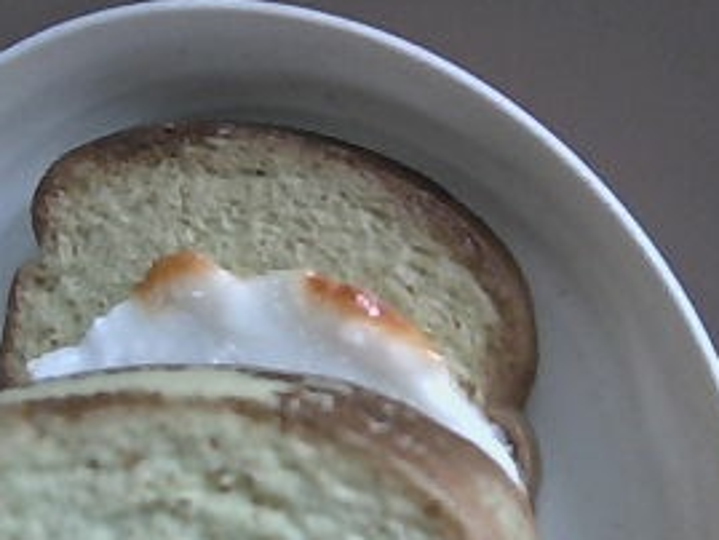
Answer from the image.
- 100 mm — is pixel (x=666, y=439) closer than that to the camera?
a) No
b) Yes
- a) No
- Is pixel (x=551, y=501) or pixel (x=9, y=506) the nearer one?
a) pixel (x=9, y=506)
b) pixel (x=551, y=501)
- a) pixel (x=9, y=506)
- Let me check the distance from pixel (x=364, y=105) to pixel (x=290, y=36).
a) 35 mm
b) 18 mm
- b) 18 mm
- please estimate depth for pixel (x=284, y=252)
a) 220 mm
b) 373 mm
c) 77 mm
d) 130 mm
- a) 220 mm
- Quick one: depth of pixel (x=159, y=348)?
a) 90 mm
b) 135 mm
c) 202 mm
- c) 202 mm
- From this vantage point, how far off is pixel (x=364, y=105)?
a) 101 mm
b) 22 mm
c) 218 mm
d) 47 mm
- c) 218 mm
